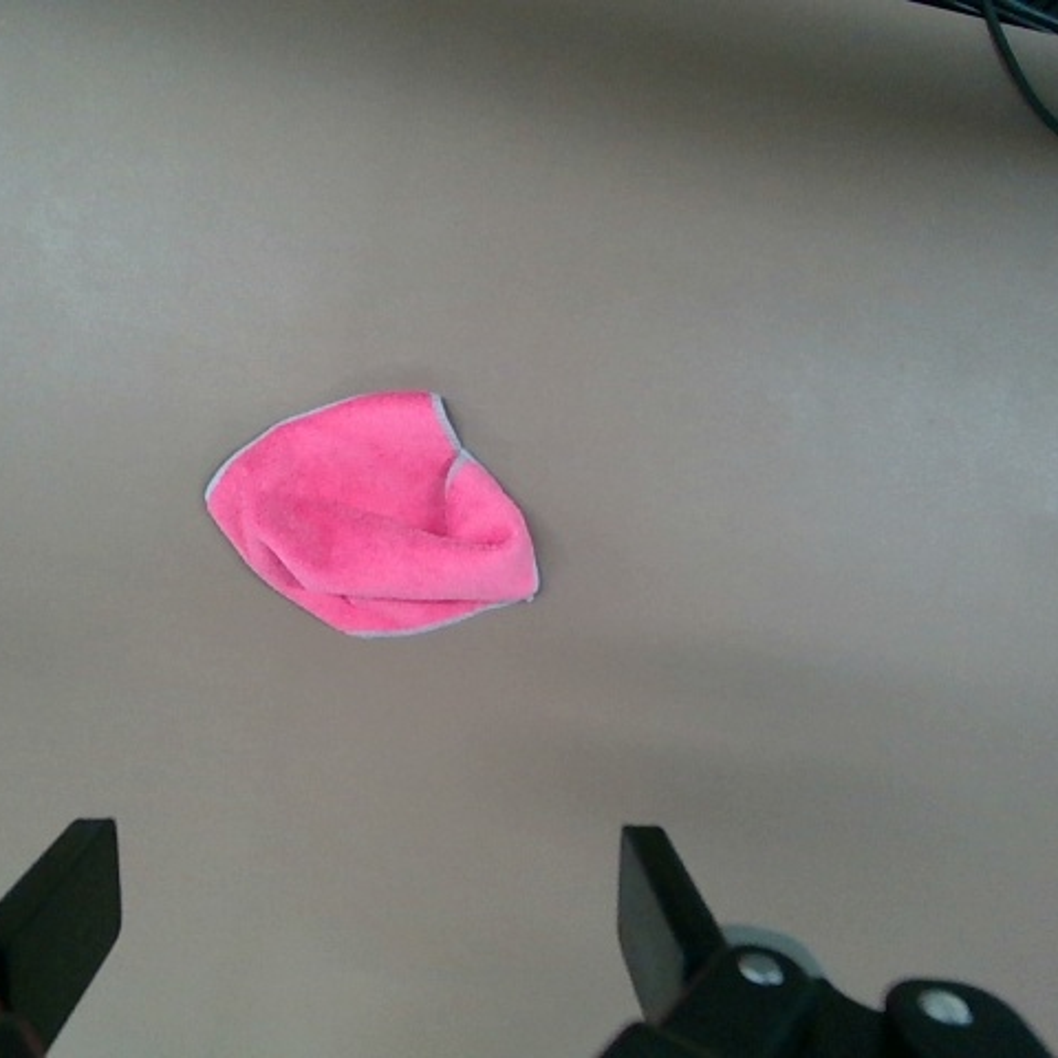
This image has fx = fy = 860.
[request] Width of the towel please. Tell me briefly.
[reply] Measured across, the towel comes to 0.170 m.
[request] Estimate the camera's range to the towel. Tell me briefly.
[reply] In this image, the depth of the towel is roughly 0.556 m.
